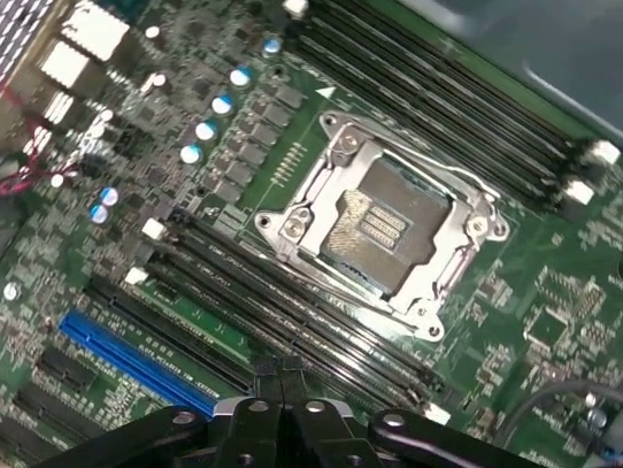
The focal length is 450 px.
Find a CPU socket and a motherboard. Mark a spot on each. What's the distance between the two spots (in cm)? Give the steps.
CPU socket: pixel (384, 224), depth ≈ 20.8 cm
Motherboard: pixel (309, 181), depth ≈ 20.7 cm
Difference in the image plane ≈ 4.0 cm
Depth difference = 20.8 − 20.7 = 0.1 cm
Straight-line distance = √(difference in the image plane² + depth difference²) = √(4.0² + 0.1²) = 4.0 cm
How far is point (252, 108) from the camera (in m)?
0.21
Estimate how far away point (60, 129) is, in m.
0.20
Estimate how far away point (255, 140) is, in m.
0.21
